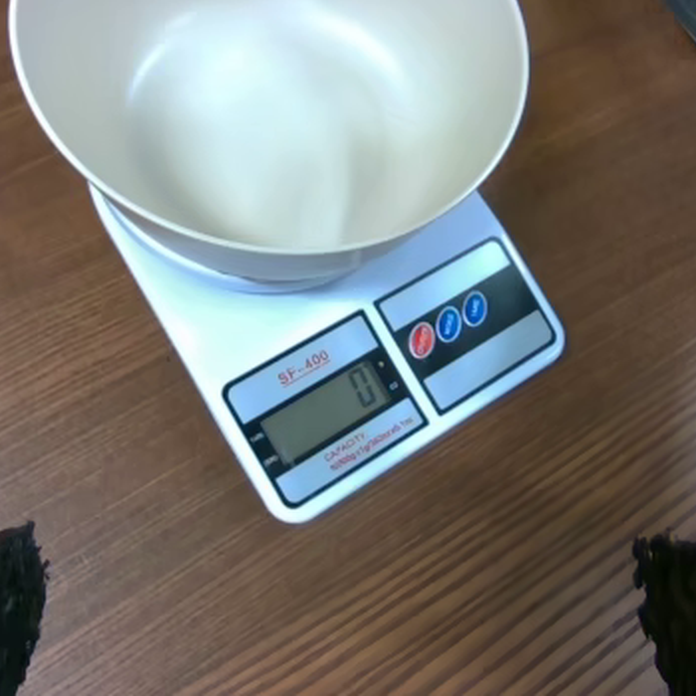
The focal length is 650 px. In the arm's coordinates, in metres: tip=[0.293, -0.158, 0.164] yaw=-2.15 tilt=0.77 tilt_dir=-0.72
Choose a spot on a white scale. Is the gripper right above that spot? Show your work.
White scale: pixel (348, 366)
Where the gripper would land: (294, 550)
Error right in the image ~ 0.019 m
Error up in the image ~ 0.072 m
Image right, in the arm's axes = (cos(yaw), sin(yaw)) = (cos(-2.15), sin(-2.15)) = (-0.547, -0.837)
Image up, in the arm's axes = (-sin(yaw), cos(yaw)) = (0.837, -0.547)
Move = error right * image right + error up * image up = 0.019 * (-0.547, -0.837) + 0.072 * (0.837, -0.547) = (0.050, -0.055) m
New position = tip + move = (0.293, -0.158) + (0.050, -0.055) = (0.343, -0.213) m
Length of the move = sqrt(0.050**2 + (-0.055)**2) = 0.074 m
Lined up (within 0.02 m)? 0.074 >= 0.02, so no
